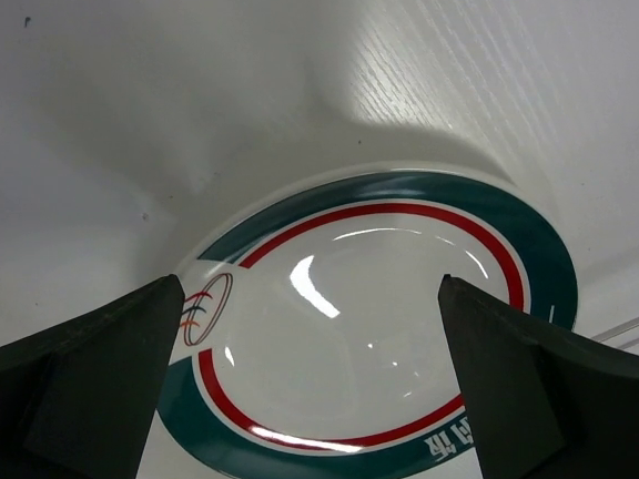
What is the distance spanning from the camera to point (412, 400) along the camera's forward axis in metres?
0.251

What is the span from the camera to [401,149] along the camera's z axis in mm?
168

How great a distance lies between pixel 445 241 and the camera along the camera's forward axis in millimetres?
194

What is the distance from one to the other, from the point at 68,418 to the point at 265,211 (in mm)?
94

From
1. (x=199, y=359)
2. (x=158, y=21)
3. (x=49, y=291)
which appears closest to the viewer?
(x=158, y=21)

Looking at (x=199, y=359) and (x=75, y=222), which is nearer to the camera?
(x=75, y=222)

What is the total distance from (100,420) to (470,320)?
0.303ft

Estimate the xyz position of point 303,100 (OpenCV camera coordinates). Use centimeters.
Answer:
(-0.6, -4.9, 15.2)

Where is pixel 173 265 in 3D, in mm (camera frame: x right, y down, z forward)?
(-60, 11, 180)

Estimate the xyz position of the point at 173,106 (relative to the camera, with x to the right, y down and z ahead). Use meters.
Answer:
(-0.049, -0.045, 0.147)

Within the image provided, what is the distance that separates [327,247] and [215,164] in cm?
5.8

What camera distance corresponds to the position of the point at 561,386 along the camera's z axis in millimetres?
71

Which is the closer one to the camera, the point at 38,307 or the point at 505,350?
the point at 505,350

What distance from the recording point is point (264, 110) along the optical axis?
15.2 cm

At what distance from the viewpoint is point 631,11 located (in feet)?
0.500

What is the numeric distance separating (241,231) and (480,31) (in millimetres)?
112

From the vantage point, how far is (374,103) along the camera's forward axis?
15.7 cm

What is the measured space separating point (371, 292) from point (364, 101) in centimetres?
8.9

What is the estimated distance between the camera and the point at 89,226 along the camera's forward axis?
0.542ft

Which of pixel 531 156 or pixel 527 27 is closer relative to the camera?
pixel 527 27

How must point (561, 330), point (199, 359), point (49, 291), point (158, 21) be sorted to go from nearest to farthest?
1. point (561, 330)
2. point (158, 21)
3. point (49, 291)
4. point (199, 359)

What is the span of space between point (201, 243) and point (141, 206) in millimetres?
27

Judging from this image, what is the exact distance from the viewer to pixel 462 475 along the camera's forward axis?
309 mm
